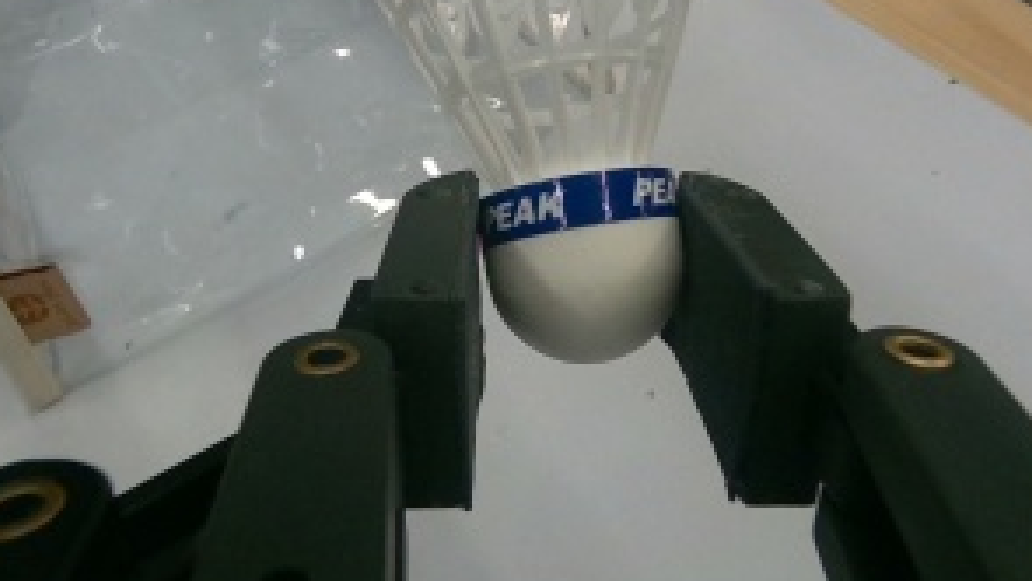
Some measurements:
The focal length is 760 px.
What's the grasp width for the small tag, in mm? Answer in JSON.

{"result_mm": 18}

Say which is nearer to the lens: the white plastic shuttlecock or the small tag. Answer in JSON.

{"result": "white plastic shuttlecock"}

